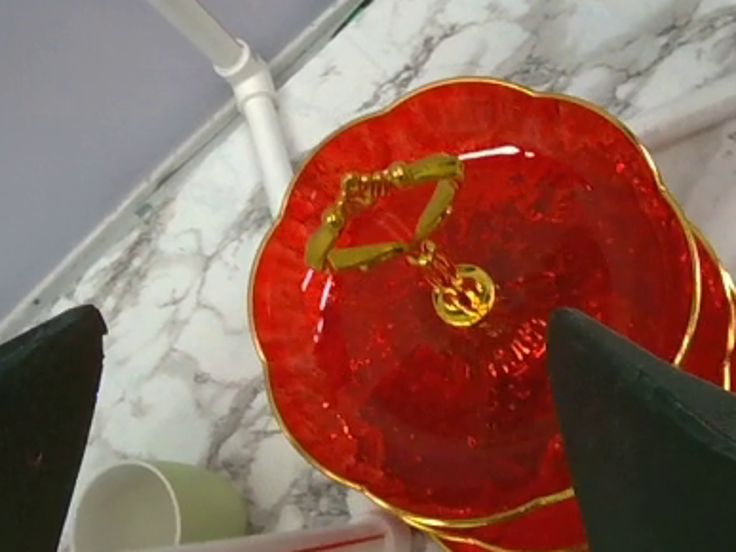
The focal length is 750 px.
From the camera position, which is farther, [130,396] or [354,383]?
[130,396]

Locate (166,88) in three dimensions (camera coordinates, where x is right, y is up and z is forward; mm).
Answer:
(-164, 152, 593)

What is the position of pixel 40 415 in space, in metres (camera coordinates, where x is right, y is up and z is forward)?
(-0.053, -0.023, 0.121)

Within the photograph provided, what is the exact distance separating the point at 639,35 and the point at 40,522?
1.683ft

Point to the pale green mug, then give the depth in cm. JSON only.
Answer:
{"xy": [151, 507], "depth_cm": 49.7}

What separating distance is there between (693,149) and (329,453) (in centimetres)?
34.6

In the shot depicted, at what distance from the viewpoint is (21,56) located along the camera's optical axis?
49.7 centimetres

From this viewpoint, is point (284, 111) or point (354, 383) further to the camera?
point (284, 111)

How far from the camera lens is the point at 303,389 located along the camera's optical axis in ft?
0.941

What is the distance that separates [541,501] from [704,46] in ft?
1.275

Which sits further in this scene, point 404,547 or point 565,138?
point 404,547

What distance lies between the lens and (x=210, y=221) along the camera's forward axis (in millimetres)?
615

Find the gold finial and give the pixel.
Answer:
(398, 212)

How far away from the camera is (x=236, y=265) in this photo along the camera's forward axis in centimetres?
59.4

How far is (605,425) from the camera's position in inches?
4.61

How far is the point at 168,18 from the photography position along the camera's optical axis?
51.8 centimetres

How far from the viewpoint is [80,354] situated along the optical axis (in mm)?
137

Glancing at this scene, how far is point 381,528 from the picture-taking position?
1.461ft

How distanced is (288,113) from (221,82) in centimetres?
6.5
